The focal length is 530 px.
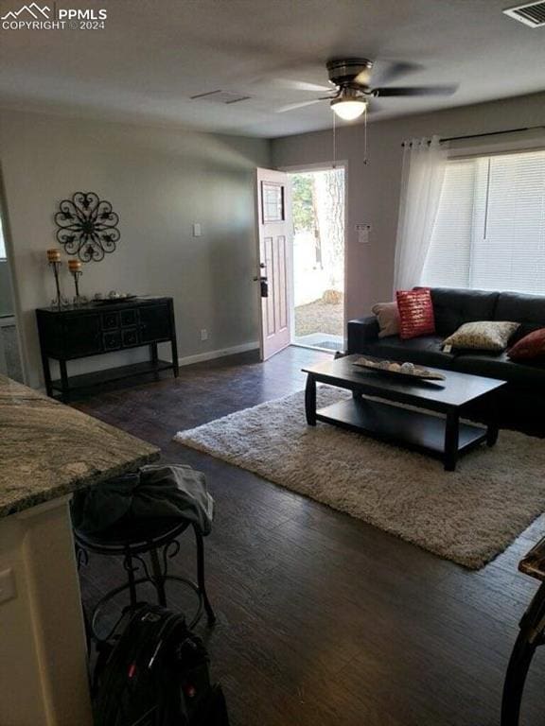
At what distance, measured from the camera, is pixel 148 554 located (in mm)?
2541

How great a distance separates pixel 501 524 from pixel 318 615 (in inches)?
42.4

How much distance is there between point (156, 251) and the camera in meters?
5.39

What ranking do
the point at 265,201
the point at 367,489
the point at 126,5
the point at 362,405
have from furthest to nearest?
the point at 265,201 → the point at 362,405 → the point at 367,489 → the point at 126,5

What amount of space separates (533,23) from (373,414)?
2.39 m

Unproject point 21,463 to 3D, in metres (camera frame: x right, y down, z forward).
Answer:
(-0.62, 0.25, 1.30)

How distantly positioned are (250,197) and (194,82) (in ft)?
8.87

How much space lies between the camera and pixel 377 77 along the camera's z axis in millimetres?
3471

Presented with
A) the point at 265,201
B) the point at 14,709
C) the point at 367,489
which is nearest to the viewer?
the point at 14,709

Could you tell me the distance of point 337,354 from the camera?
5449mm

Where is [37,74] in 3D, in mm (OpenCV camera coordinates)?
(-1439, -1769, 3223)

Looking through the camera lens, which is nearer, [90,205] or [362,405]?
[362,405]

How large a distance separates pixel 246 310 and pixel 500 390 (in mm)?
3536

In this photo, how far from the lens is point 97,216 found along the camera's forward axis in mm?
4867

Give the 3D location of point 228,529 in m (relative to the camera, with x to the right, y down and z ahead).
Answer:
(-0.22, 0.83, 2.62)

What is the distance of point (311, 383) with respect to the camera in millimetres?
3750

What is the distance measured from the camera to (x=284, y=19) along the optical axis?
7.99 feet

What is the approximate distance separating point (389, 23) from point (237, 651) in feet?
9.24

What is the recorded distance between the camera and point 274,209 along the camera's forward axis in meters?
5.88

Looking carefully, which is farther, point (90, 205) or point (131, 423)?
point (90, 205)

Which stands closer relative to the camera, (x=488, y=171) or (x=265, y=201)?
(x=488, y=171)

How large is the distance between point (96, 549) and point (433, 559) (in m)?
1.49

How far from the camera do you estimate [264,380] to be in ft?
16.7
